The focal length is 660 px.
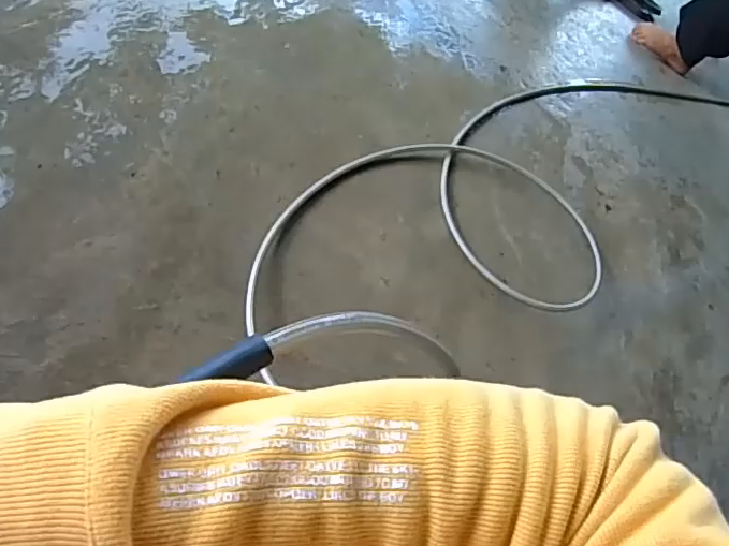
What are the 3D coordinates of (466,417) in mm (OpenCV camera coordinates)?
(34, 47, 211)

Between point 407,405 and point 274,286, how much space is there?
67.9cm

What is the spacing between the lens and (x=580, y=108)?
1.403 metres

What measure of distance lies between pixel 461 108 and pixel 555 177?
0.712 ft

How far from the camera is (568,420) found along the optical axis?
230 mm

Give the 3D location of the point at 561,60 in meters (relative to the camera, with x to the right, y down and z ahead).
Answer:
(0.480, -0.524, 1.494)

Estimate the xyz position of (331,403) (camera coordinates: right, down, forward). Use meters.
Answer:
(-0.010, 0.041, 0.205)

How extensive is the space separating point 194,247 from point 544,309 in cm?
54.0

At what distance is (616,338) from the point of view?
105.2 centimetres

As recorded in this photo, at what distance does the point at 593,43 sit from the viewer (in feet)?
5.331

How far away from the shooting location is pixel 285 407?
200 mm

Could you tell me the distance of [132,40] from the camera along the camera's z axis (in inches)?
40.17

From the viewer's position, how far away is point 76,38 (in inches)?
38.69

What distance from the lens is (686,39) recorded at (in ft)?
5.542

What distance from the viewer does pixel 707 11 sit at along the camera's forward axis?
1.628 meters

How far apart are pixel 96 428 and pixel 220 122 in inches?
34.15

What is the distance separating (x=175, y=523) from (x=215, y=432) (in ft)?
0.101
